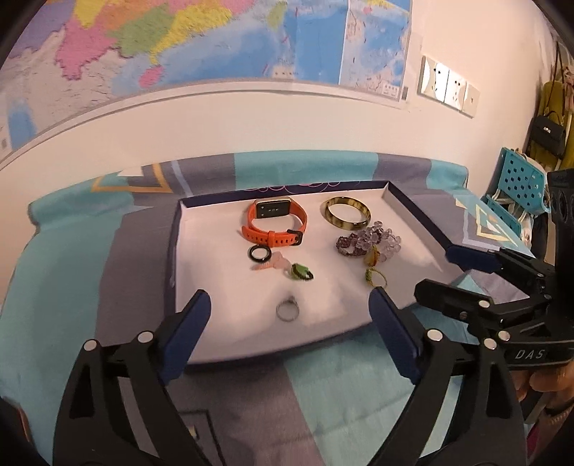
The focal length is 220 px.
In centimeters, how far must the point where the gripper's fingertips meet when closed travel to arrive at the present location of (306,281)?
7.1

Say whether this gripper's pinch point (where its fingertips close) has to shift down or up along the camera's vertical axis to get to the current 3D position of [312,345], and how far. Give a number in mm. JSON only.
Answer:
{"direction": "down", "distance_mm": 42}

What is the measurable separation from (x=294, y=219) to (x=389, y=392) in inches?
8.28

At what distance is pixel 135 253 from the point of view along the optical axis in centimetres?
20.0

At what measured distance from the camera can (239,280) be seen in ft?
0.634

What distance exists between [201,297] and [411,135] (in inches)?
18.35

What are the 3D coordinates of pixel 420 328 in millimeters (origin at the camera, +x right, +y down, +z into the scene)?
(51, 38, 69)

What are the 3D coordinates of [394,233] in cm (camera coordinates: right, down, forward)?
(13.7, 0.3, 26.4)

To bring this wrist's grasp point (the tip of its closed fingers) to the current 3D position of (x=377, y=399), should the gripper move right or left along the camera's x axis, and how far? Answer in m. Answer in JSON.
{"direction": "right", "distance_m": 0.066}

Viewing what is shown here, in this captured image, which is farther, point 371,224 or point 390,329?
point 371,224

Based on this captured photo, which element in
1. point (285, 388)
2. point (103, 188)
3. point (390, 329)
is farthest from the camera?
point (103, 188)

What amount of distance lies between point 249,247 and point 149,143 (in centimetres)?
22.0

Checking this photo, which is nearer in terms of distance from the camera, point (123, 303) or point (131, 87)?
point (123, 303)

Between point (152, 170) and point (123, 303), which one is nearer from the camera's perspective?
point (123, 303)

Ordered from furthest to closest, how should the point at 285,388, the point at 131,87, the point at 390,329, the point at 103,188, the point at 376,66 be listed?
the point at 376,66, the point at 103,188, the point at 131,87, the point at 285,388, the point at 390,329

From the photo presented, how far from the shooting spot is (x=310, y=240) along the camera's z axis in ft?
0.788

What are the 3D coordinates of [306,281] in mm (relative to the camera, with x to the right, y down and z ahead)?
(16, 47, 199)

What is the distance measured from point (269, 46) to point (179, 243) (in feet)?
0.911

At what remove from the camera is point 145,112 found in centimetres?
22.8

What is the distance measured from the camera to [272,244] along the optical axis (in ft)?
0.728

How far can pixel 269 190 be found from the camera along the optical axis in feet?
0.861

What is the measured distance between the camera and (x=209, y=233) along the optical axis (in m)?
0.234

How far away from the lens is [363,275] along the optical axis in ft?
0.688

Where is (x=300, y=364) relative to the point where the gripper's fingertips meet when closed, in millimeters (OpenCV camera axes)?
(9, 64, 11)

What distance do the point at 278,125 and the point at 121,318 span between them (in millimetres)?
316

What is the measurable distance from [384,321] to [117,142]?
1.226 feet

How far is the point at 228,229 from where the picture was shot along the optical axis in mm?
242
